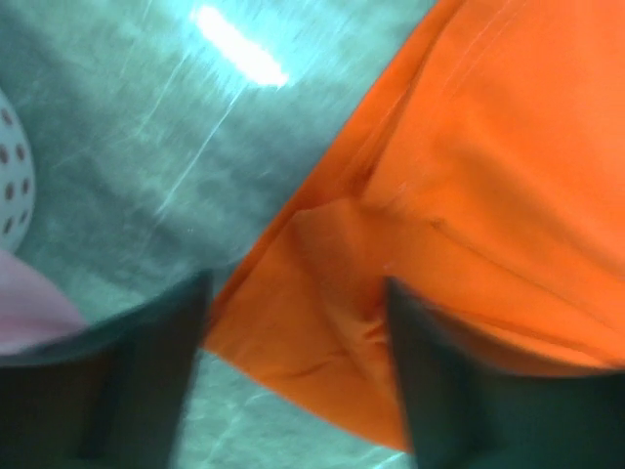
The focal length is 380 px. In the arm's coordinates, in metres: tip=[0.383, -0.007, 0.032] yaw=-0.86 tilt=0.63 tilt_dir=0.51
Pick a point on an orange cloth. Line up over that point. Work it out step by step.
Orange cloth: pixel (470, 183)
Where the gripper would land: (292, 267)
Error right in the image ≈ 0.077 m
Error up in the image ≈ 0.037 m
Image right, in the arm's axes = (cos(yaw), sin(yaw)) = (cos(-0.86), sin(-0.86)) = (0.652, -0.758)
Image up, in the arm's axes = (-sin(yaw), cos(yaw)) = (0.758, 0.652)
Move = error right · image right + error up · image up = 0.077 · (0.652, -0.758) + 0.037 · (0.758, 0.652) = (0.078, -0.034) m
Goal = tip + move = (0.383, -0.007) + (0.078, -0.034) = (0.461, -0.041) m
Distance to move = √(0.078² + (-0.034)²) = 0.085 m
Lined up before the move (within 0.02 m)? 0.085 ≥ 0.02, so no
